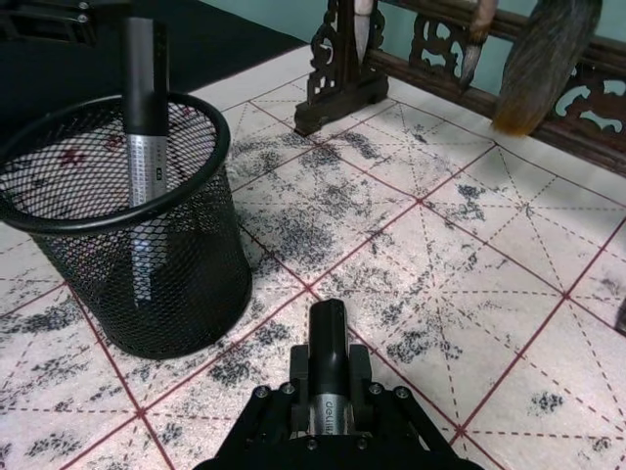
farther from lens, the marker located at <330, 334> or the point at <316, 261>	the point at <316, 261>
real distance the point at <316, 261> to the point at <448, 326>	3.2 inches
the point at <73, 332> observed depth	7.8 inches
the point at <448, 326> z-depth	7.8 inches
the point at <200, 74> camera range	15.7 inches
the point at <325, 106>/the point at <216, 323> closer to camera	the point at <216, 323>
the point at <591, 216> depth value	9.8 inches
